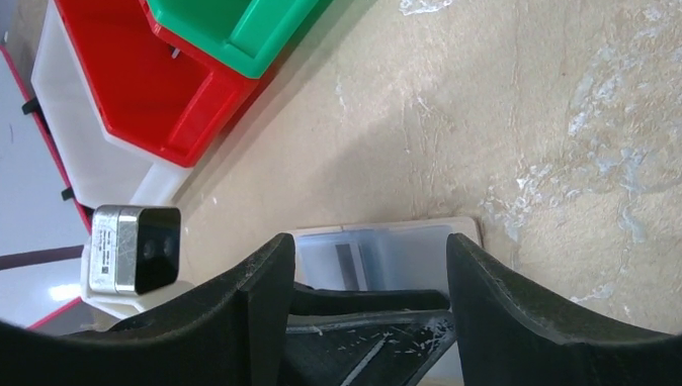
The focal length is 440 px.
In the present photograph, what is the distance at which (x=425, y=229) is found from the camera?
259mm

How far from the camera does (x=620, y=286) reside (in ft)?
0.625

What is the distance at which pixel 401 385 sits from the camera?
0.196m

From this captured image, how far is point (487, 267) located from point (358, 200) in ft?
0.617

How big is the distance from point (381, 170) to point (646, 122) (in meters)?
0.144

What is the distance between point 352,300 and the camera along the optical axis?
9.99 inches

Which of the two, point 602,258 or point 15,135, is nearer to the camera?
point 602,258

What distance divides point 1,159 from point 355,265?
1.924 feet

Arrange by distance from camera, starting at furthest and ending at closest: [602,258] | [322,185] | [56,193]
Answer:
[56,193], [322,185], [602,258]

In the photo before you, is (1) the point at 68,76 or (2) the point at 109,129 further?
(1) the point at 68,76

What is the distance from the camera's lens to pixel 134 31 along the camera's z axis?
0.395m

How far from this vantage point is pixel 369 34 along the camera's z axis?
0.262 m

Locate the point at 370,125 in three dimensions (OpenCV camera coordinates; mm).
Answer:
(19, -42, 274)

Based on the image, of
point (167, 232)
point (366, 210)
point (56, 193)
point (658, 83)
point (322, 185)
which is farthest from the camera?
point (56, 193)

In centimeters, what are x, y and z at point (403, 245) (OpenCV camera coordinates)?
(3.9, 3.3, 27.3)

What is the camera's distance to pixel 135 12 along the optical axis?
0.392m

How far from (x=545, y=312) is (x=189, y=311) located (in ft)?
0.218

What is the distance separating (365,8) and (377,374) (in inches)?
7.95

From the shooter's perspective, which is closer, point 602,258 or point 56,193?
point 602,258

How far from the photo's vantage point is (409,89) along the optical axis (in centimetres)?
25.0

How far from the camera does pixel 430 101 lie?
242mm

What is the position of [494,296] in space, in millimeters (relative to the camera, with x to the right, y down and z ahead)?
(32, 22, 90)

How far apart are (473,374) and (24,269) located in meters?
0.654
